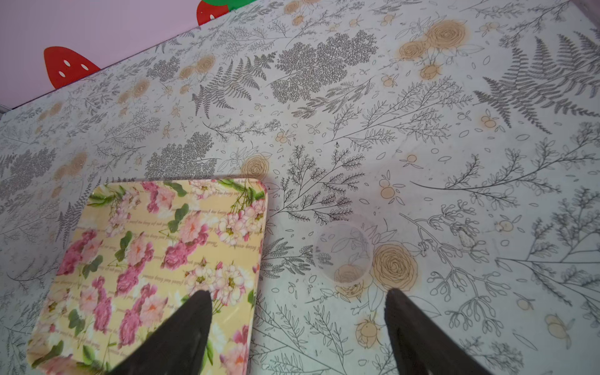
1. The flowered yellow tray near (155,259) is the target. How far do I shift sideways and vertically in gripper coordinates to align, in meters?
0.176 meters to the left, then 0.106 meters down.
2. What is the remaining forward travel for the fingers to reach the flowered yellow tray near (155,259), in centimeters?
12.9 centimeters.
